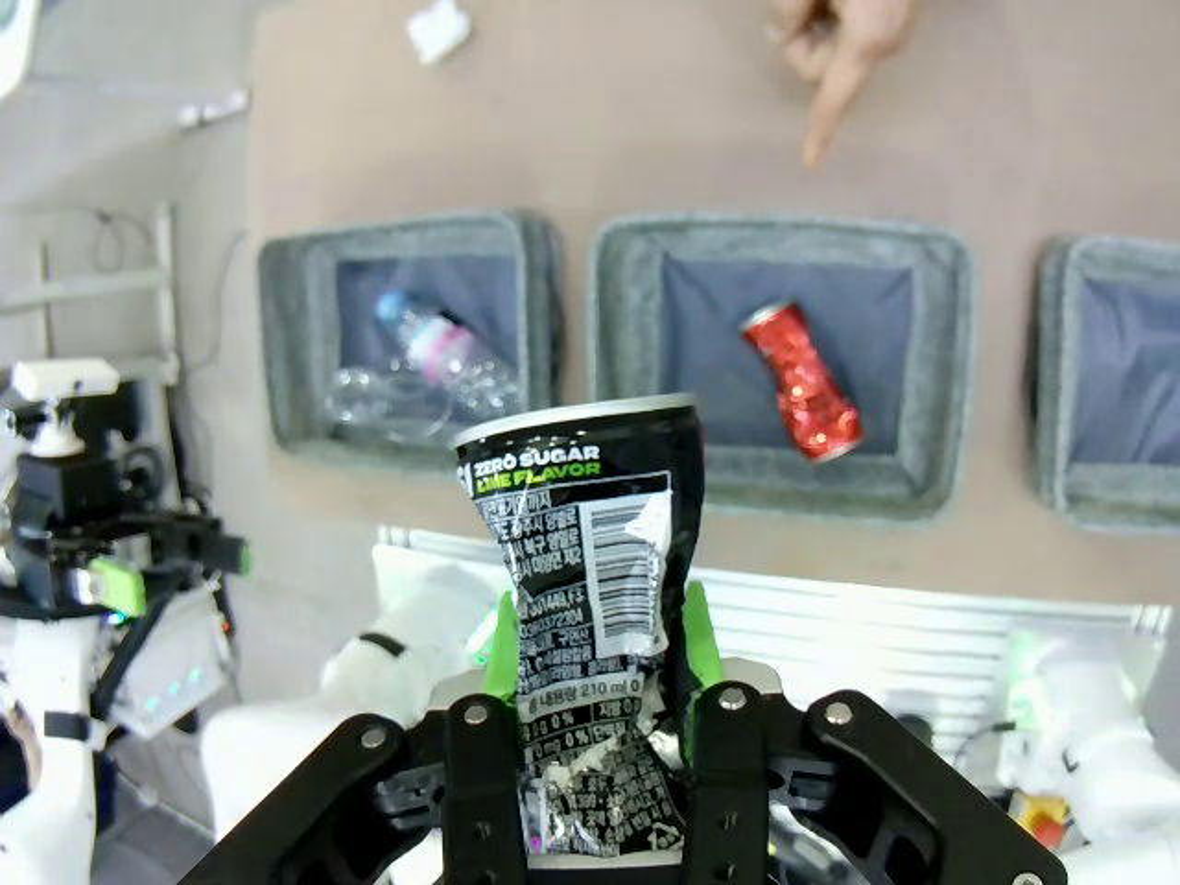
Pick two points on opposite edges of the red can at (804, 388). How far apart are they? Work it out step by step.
Real span ≈ 12.6 cm
Endpoints: (761, 311), (841, 454)
Span in pixels = √((841 − 761)² + (454 − 311)²) = 164 px
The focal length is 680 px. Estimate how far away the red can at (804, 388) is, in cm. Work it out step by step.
Depth = focal length × real span ÷ span in pixels = 680 × 12.6 ÷ 164 = 52.2 cm
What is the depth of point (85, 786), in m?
0.411
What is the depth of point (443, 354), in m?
0.586
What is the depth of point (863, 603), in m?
0.716
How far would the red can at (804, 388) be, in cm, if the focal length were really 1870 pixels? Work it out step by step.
Depth = focal length × real span ÷ span in pixels = 1870 × 12.6 ÷ 164 = 143.7 cm
